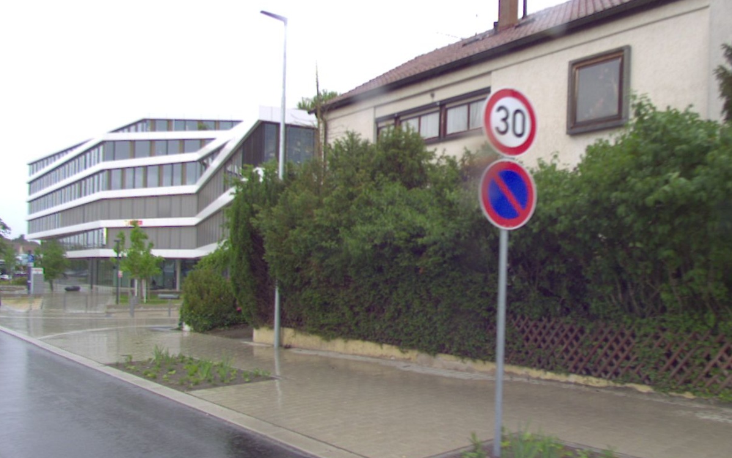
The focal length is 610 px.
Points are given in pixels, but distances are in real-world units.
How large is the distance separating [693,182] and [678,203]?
61 centimetres

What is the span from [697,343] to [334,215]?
22.5ft

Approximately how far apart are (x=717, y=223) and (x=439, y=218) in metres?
4.18

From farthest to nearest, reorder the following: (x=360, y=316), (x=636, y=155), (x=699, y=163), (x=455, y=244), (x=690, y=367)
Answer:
(x=360, y=316)
(x=455, y=244)
(x=690, y=367)
(x=636, y=155)
(x=699, y=163)

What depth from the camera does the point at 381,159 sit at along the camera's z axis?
12873mm

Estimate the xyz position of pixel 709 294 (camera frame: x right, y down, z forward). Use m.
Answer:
(4.06, 0.74, 6.83)

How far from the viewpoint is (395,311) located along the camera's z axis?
451 inches

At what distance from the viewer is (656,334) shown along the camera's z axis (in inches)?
290

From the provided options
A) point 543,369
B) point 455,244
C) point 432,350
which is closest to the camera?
point 543,369

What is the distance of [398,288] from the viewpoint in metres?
11.3

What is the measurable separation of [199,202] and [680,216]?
8004 centimetres

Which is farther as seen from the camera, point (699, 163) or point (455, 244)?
point (455, 244)

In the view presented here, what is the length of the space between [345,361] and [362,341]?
27.1 inches

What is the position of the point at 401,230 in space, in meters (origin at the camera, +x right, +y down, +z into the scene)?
(0.59, 0.03, 10.17)

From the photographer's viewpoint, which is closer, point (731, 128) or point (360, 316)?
point (731, 128)

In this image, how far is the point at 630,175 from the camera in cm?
683

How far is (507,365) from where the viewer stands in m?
9.38

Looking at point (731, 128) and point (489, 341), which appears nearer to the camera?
point (731, 128)

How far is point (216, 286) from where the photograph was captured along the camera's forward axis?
67.9 feet

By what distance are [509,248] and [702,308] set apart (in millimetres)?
3142

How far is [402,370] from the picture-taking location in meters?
11.1

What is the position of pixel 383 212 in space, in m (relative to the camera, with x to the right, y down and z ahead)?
(0.33, -0.28, 10.99)

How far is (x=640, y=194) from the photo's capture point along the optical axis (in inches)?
260
